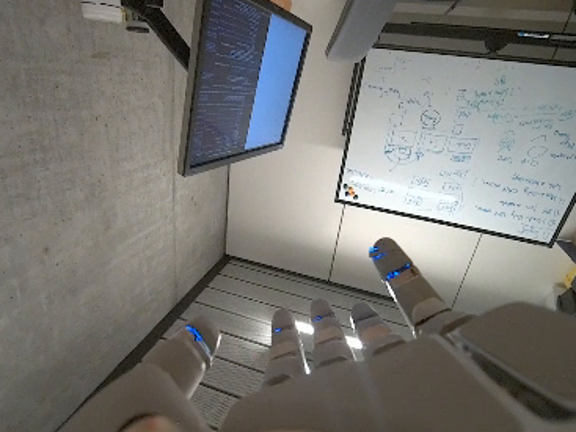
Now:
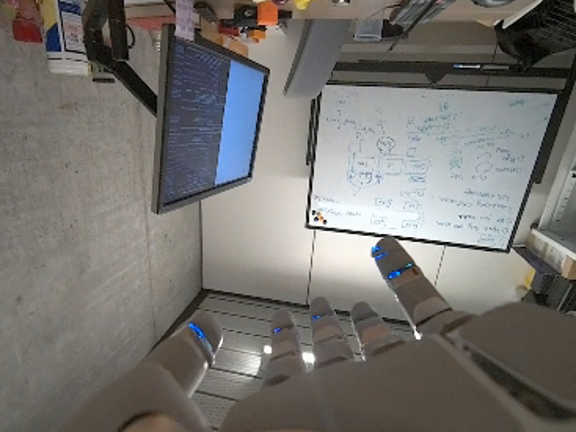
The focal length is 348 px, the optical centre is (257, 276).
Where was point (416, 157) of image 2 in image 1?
[463, 135]
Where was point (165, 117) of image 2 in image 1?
[197, 72]
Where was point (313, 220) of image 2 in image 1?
[343, 194]
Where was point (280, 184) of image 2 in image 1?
[312, 153]
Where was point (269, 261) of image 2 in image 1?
[294, 233]
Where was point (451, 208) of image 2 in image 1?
[494, 193]
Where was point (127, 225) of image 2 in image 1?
[154, 184]
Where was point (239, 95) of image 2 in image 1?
[277, 53]
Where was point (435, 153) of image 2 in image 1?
[484, 131]
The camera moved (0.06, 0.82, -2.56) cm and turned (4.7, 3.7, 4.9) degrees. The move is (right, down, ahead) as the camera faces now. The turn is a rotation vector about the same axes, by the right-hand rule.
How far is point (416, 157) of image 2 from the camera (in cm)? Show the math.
Match in image 1: (463, 135)
Lens distortion: small, but non-square pixels can throw off triangulation
Depth ~ 194.0 cm
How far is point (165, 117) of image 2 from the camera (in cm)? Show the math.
Match in image 1: (197, 72)
Lens distortion: small, but non-square pixels can throw off triangulation
Depth ~ 76.8 cm
